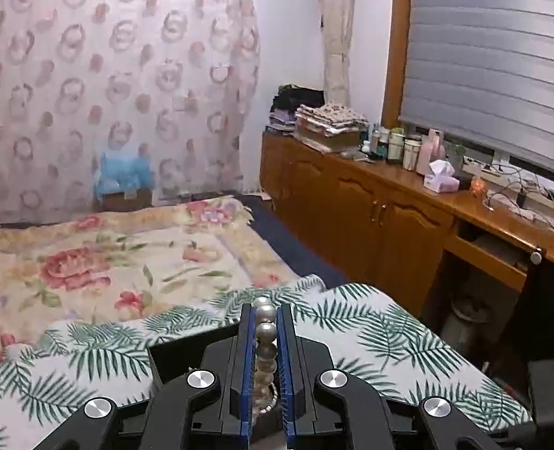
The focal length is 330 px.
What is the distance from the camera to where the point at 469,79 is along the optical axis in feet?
4.803

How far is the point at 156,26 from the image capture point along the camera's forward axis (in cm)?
169.2

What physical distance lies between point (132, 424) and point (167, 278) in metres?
1.014

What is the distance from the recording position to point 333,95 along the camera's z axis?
2113 mm

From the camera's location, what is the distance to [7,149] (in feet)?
4.810

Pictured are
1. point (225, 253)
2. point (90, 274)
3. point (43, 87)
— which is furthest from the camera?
point (43, 87)

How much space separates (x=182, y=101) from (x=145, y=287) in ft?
4.676

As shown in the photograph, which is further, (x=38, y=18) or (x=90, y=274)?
(x=38, y=18)

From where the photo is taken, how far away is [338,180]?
70.30 inches

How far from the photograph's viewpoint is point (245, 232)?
1.386 m

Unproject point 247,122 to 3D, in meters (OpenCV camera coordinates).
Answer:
(-0.207, -0.726, 2.276)

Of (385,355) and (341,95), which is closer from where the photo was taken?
(385,355)

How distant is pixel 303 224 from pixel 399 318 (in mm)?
1635

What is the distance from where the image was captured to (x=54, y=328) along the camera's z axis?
0.633 m

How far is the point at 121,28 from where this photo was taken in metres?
1.584

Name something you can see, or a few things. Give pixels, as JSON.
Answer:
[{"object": "white pearl necklace", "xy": [266, 340]}]

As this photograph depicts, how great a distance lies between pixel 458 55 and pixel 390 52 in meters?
0.445

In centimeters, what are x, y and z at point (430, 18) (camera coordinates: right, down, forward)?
(91.5, -122.3, 154.5)
